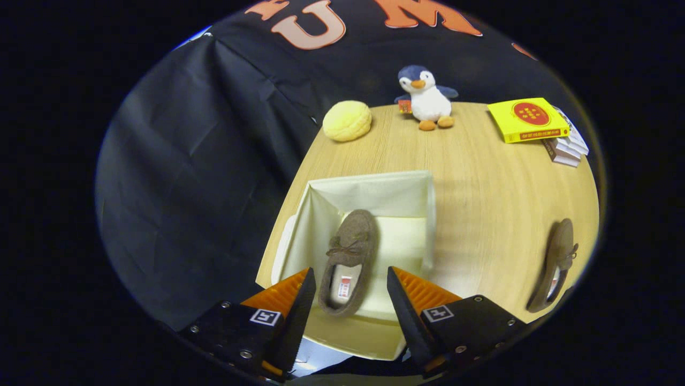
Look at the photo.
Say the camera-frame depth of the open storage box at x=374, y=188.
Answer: 26.4 centimetres.
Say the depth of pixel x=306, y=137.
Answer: 95.1 centimetres.
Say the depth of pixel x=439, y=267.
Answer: 27.8 centimetres.
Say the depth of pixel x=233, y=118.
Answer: 62.9 centimetres.
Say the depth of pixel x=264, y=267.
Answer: 46.6 centimetres.
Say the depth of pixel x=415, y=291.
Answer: 9.8 centimetres.
